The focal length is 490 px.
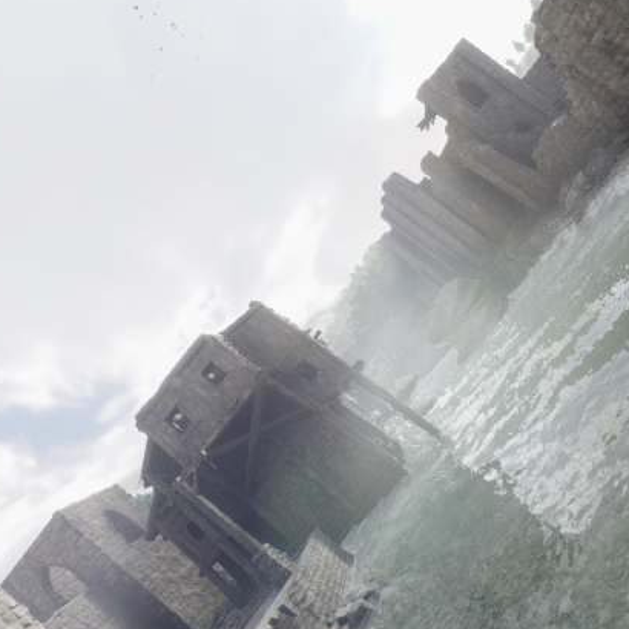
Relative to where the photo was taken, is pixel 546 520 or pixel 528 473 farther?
pixel 528 473

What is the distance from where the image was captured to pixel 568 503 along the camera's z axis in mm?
7476

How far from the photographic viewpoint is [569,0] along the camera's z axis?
64.0 ft

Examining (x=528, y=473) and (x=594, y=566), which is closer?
(x=594, y=566)

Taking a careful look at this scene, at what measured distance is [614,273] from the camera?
14283mm

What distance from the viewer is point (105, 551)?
30255 mm

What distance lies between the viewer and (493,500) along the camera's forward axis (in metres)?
10.2

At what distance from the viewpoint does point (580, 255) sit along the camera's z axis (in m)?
19.8

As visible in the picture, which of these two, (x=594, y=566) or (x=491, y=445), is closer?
(x=594, y=566)

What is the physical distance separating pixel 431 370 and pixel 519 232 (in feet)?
42.6

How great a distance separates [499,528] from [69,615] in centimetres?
2649

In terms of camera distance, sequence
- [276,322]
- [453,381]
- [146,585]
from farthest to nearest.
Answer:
[146,585], [453,381], [276,322]

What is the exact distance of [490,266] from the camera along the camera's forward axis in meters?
42.9

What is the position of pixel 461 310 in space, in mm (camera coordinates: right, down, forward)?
(11769, -274, 37869)

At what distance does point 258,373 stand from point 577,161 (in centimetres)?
2144

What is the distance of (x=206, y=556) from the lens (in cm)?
2449

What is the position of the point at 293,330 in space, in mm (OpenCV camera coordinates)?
(-831, 774, 23070)

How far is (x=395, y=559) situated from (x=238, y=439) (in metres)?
9.75

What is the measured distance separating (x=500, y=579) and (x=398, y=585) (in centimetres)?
434

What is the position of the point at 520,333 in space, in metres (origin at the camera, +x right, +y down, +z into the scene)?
(9.08, 0.85, 20.51)

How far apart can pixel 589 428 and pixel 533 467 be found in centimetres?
168

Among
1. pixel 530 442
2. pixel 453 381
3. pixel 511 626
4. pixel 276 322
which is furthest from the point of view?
pixel 453 381

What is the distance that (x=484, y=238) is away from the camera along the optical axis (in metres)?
42.6
